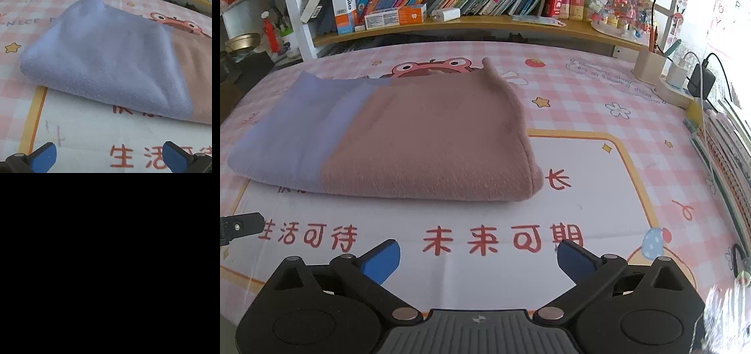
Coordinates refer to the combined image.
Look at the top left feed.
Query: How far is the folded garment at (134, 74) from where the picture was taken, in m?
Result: 0.209 m
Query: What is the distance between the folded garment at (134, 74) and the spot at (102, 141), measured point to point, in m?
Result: 0.082 m
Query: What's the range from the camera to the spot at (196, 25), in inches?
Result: 16.8 in
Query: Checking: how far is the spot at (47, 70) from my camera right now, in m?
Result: 0.186 m
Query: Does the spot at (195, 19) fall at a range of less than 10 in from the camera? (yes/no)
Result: no
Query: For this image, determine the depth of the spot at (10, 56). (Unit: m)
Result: 0.240 m
